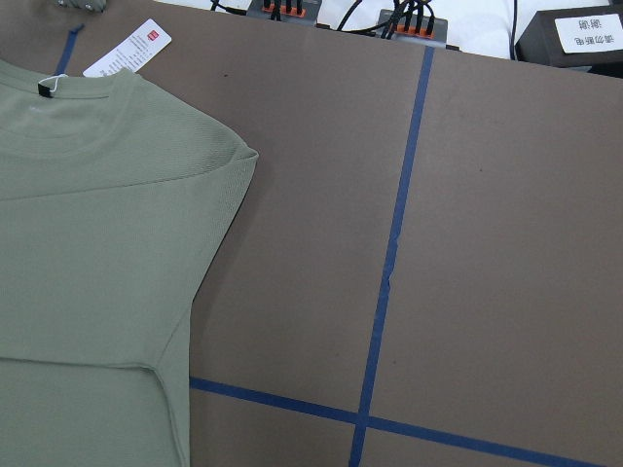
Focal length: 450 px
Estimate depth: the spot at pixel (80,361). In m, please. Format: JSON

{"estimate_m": 0.425}

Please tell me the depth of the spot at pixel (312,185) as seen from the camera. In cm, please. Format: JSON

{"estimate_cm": 46.8}

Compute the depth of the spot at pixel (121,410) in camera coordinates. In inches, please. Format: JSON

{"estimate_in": 16.3}

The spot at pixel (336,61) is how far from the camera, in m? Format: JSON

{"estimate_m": 0.501}

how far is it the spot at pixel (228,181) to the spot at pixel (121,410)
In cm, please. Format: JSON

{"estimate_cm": 24.0}

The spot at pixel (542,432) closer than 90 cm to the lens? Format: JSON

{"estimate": true}

